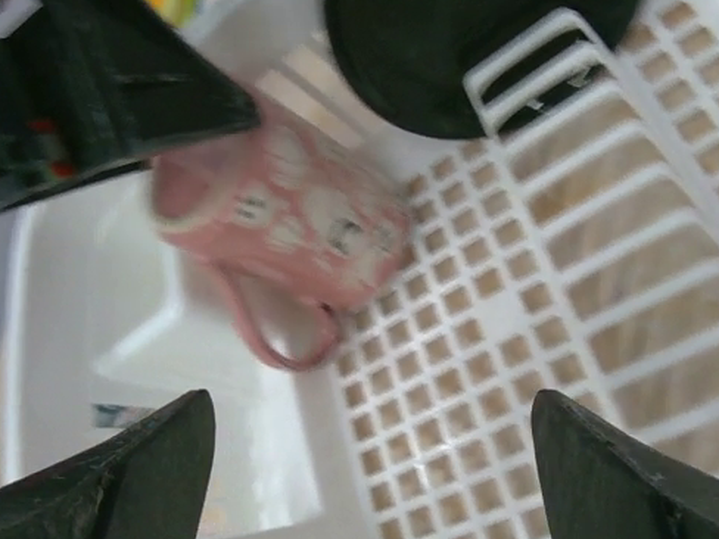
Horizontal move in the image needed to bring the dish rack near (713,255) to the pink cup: left.
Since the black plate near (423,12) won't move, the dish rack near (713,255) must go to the left in the image to meet it.
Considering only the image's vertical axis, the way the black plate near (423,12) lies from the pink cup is up.
